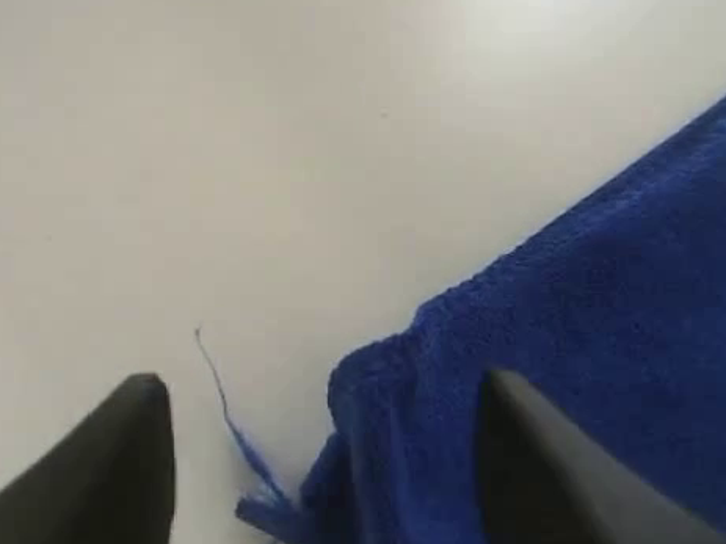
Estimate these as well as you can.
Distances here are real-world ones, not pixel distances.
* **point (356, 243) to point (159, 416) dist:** 4 in
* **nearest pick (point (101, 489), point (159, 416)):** point (101, 489)
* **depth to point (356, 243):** 8 in
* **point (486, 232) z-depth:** 8 in
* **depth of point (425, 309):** 8 in
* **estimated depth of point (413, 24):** 9 in
